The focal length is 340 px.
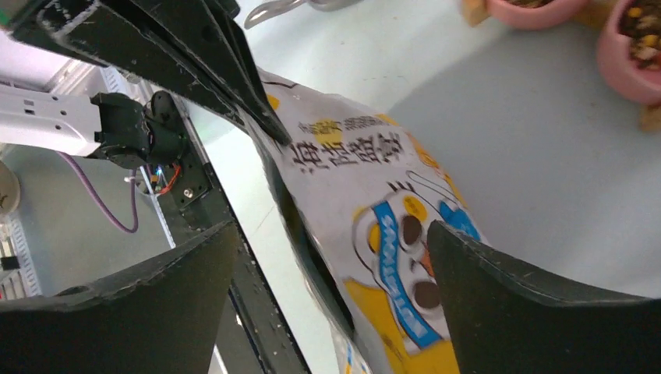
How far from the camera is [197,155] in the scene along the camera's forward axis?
1.753 feet

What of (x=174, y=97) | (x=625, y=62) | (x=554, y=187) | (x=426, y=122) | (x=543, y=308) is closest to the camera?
(x=543, y=308)

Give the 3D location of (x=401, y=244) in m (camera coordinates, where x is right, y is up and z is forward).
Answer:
(0.045, -0.037, 0.224)

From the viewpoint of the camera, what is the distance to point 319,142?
0.753 ft

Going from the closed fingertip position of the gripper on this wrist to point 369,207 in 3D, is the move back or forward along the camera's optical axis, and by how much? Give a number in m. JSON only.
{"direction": "forward", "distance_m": 0.071}

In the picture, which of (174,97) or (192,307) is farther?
(174,97)

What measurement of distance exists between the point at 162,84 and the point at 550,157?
387 millimetres

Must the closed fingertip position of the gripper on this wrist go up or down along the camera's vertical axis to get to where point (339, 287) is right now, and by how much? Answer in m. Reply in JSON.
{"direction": "down", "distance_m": 0.037}

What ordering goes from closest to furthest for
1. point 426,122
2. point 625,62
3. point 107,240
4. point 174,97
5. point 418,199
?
point 418,199
point 625,62
point 426,122
point 174,97
point 107,240

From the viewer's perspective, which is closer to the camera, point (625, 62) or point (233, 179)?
point (625, 62)

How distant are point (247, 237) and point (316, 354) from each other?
7.52 inches

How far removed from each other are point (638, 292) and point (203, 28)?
447 mm

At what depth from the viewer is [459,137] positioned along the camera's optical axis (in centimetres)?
40.4

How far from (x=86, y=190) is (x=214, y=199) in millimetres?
303

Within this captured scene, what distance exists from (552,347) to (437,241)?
0.233 ft

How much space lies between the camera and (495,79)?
394 millimetres

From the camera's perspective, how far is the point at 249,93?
0.574 ft

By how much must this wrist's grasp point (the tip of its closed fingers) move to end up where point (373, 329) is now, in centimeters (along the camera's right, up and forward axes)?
(2.3, -6.2, 3.6)

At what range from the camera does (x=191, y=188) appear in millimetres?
529

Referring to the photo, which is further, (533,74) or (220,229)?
(533,74)

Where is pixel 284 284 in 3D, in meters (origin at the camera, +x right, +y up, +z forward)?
(-0.069, -0.136, 0.474)

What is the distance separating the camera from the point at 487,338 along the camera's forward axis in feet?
0.305

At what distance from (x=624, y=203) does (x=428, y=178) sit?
235 mm

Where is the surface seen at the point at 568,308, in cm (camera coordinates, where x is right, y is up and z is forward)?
(4.3, -2.2, 6.1)

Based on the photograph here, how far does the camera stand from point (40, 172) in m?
0.679

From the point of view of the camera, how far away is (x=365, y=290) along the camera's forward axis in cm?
19.5

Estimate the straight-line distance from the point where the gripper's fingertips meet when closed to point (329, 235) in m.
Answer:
0.046
